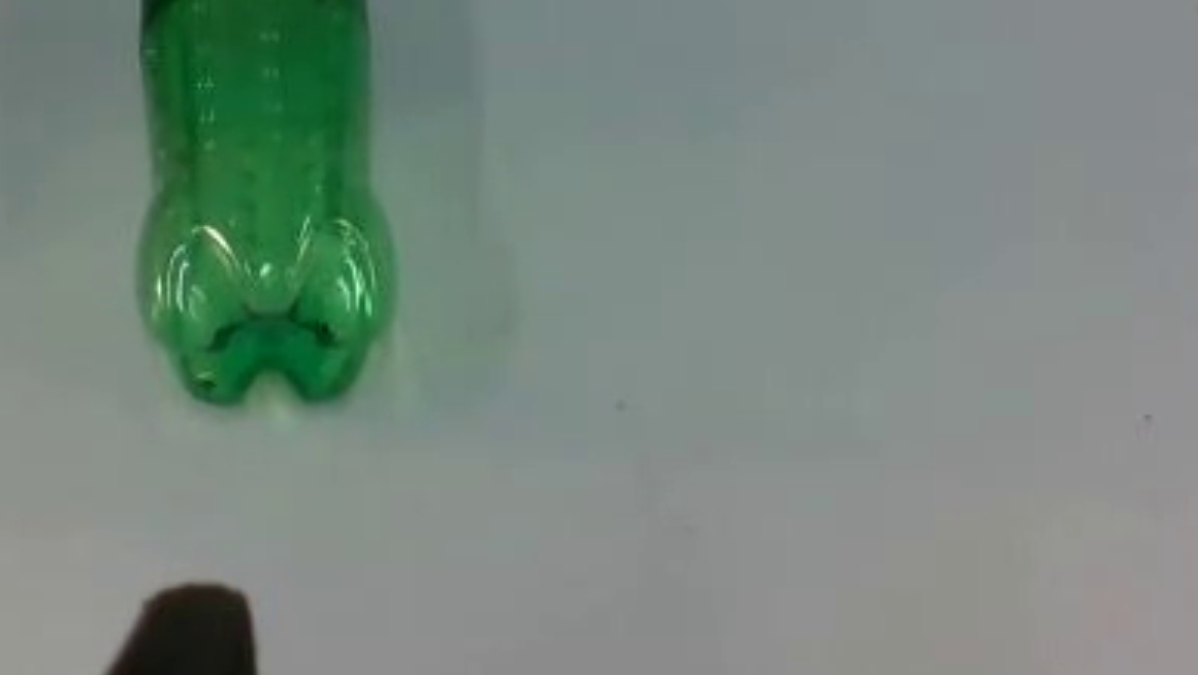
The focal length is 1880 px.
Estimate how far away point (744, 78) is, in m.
0.531
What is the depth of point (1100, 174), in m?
0.505
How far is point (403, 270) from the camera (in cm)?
48.9
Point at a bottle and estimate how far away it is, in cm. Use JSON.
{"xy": [267, 267], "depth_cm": 43.8}
